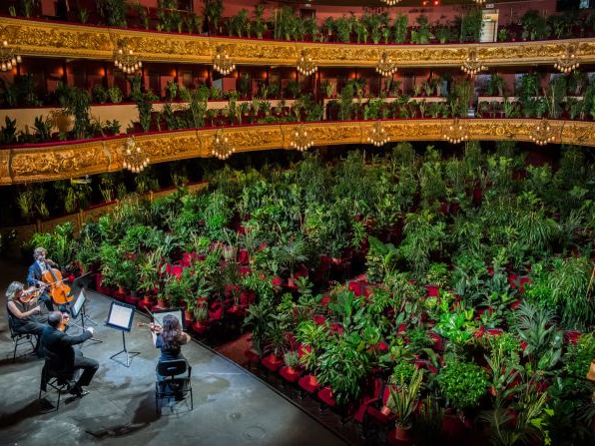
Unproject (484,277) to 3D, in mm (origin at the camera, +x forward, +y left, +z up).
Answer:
(10391, -3857, -1132)

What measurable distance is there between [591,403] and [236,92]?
16.9m

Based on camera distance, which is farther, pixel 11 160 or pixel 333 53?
pixel 333 53

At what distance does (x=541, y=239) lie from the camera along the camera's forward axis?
11450mm

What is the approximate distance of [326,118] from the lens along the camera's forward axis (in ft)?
75.7

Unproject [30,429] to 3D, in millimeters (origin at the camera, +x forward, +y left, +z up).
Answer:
(6540, 3504, -2711)

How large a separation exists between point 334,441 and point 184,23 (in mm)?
16363

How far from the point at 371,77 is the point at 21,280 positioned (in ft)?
64.0

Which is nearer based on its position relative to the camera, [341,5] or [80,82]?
[80,82]

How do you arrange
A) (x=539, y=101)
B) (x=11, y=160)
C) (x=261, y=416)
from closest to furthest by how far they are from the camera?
(x=261, y=416) < (x=11, y=160) < (x=539, y=101)

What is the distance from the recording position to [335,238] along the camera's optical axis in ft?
42.1

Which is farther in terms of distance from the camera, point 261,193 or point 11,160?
point 261,193

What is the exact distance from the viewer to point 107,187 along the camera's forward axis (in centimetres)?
1652

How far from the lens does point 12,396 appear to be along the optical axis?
719 centimetres

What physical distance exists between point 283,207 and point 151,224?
369cm

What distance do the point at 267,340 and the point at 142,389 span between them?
2.12 m

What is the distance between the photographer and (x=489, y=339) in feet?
25.2

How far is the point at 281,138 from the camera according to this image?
20.6 metres

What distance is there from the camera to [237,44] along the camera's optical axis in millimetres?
19457

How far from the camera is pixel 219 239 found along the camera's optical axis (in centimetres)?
1268

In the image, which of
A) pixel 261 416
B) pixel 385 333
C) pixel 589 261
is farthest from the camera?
pixel 589 261

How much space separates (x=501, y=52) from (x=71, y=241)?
19.4 meters

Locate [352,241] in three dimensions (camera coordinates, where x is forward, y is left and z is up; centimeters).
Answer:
(1258, -139, -47)
